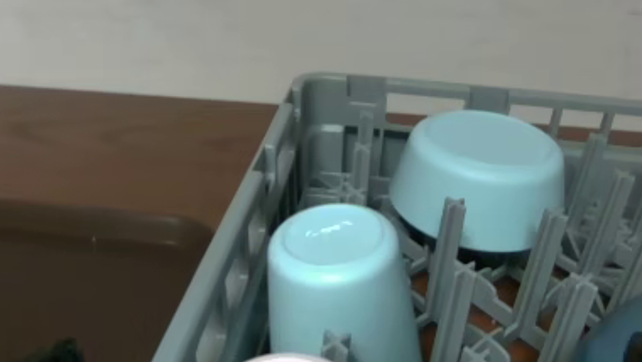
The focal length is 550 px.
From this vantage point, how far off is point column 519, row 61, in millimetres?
574 mm
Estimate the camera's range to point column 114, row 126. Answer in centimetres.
56.4 cm
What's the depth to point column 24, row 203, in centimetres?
41.8 cm
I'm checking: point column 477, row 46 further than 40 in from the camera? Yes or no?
no
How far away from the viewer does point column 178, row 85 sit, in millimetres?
628 mm
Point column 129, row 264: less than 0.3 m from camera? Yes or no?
no
